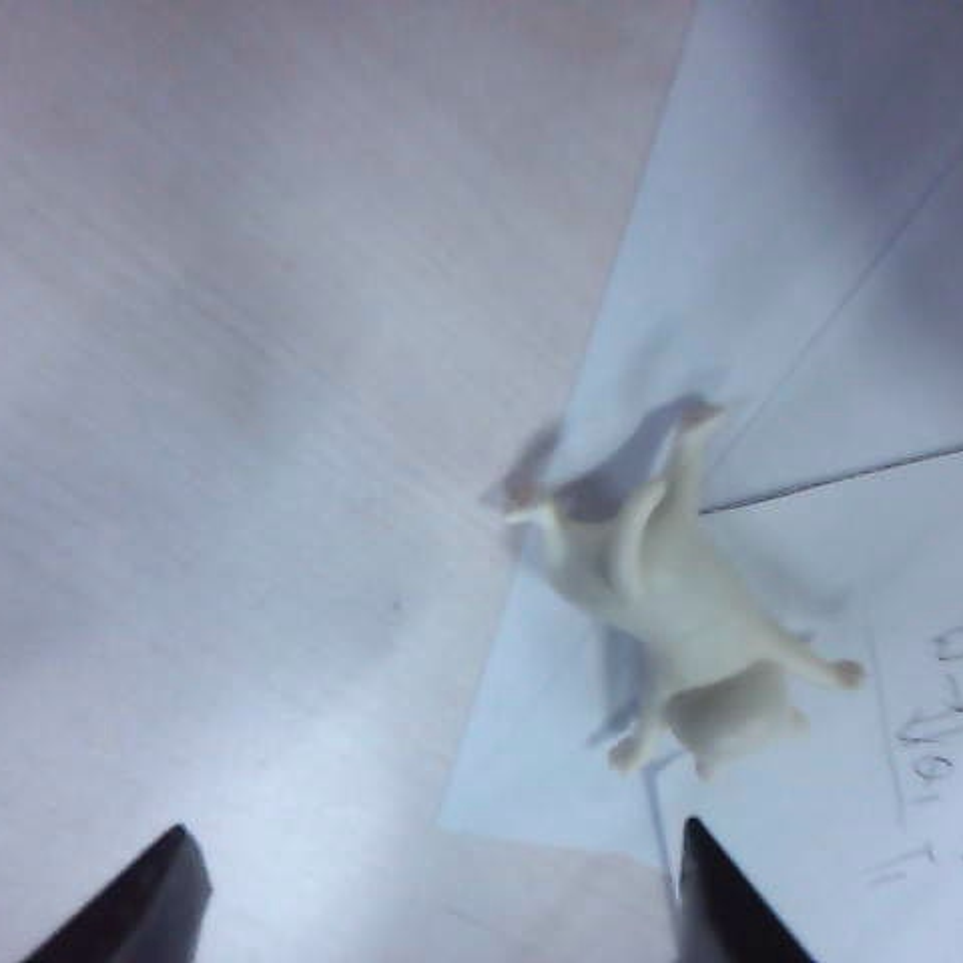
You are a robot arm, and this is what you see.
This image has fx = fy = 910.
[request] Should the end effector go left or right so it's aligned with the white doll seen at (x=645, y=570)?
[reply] The answer is right.
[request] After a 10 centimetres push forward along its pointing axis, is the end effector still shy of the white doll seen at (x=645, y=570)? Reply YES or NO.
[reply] NO
